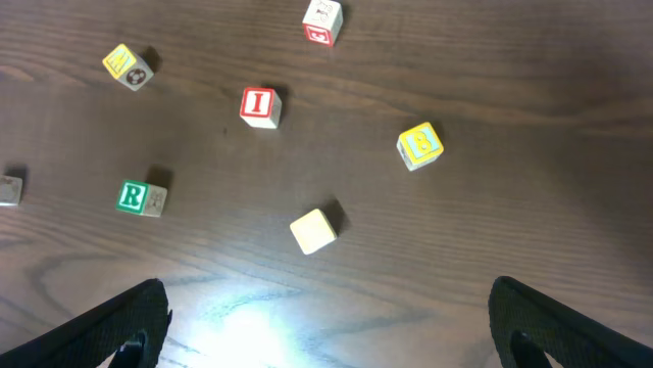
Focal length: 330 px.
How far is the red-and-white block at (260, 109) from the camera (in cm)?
30.5
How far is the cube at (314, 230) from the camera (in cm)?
28.5
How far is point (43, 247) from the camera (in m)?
0.353
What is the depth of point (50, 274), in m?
0.346
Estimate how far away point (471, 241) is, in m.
0.296
